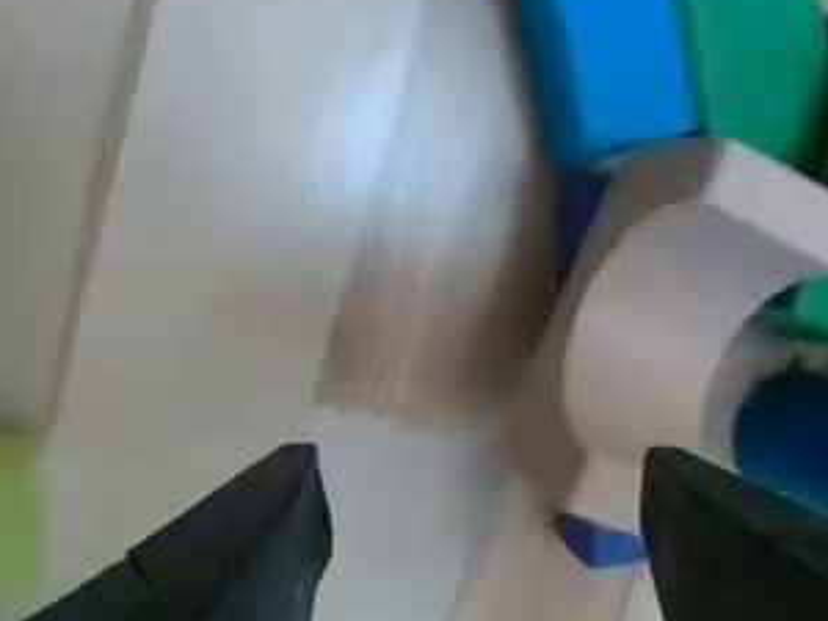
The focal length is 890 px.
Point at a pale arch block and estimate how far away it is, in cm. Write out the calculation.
Pixel: (724, 227)
Edges: (582, 515), (762, 154)
Size in pixels = sqrt((762 - 582)^2 + (515 - 154)^2) = 403 px
Actual size: about 6.1 cm
Depth = focal length * actual size / size in pixels = 890 * 6.1 / 403 = 13.5 cm
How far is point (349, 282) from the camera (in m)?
0.165
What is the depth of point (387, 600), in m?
0.178
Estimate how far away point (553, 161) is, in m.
0.167
